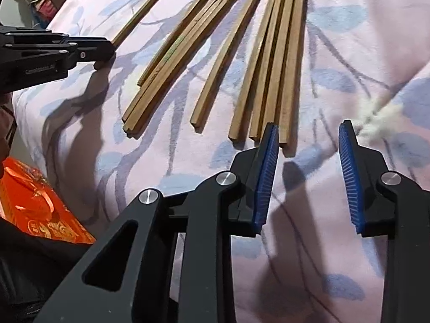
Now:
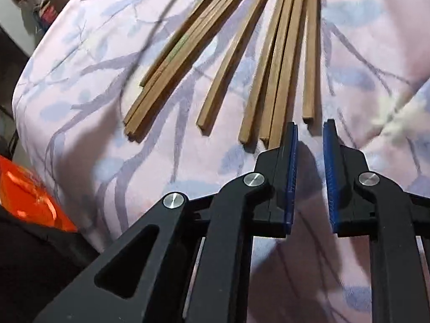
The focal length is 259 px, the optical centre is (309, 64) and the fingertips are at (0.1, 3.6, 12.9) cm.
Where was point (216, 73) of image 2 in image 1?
[208, 74]
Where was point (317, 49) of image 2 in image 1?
[302, 52]
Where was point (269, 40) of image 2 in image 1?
[258, 43]
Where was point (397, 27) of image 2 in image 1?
[380, 32]
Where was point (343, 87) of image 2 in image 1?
[325, 90]
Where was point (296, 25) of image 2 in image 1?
[285, 29]
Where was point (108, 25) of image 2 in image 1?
[106, 24]
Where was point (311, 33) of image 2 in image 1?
[296, 37]
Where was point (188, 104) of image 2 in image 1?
[183, 103]
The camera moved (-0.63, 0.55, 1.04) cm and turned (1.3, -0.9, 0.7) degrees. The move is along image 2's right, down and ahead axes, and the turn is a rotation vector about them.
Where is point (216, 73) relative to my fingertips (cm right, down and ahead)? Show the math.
Same point in image 1: (208, 74)
Lens distortion: small
With the camera's turn undone = (208, 74) rotated by (-1.3, 0.9, -0.7) degrees = (213, 81)
Parallax in y = 81 − 73 = 8 px, too small to triangulate
Depth ≈ 15.3 cm
Right of the camera ≈ -5.8 cm
Down from the camera ≈ 0.6 cm
Offset = (right, down, depth) − fingertips = (-5.8, 0.6, 15.3) − (0.1, 3.6, 12.9) = (-5.9, -3.0, 2.4) cm
Between the fingers? no
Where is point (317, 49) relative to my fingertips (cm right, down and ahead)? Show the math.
Same point in image 1: (302, 52)
Lens distortion: too large to triangulate
Depth ≈ 15.9 cm
Right of the camera = (x − centre x) × depth / focal length = (317 − 309) × 15.9 / 259 = 0.5 cm
Down from the camera = (y − centre y) × depth / focal length = (49 − 64) × 15.9 / 259 = -0.9 cm
Offset = (right, down, depth) − fingertips = (0.5, -0.9, 15.9) − (0.1, 3.6, 12.9) = (0.4, -4.5, 3.0) cm
Between the fingers? no
